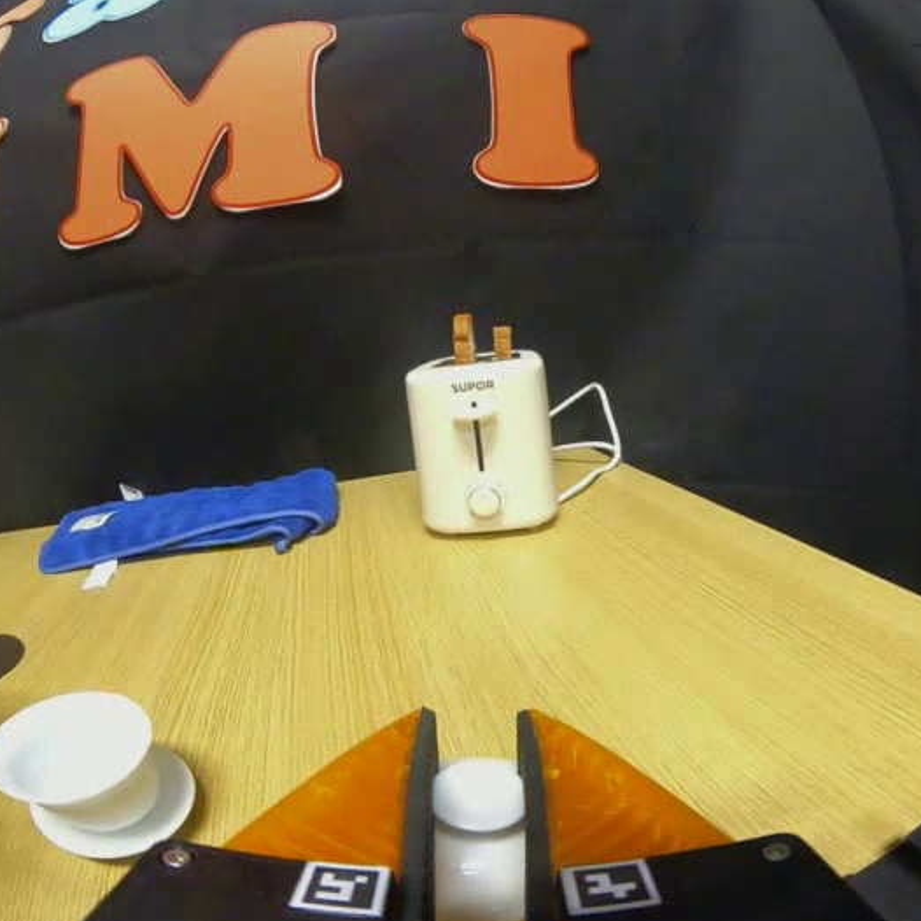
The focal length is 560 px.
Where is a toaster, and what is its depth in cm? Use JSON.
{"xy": [480, 445], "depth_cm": 49.1}
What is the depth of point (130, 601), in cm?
42.0
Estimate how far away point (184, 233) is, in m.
0.590
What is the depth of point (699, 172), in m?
0.664
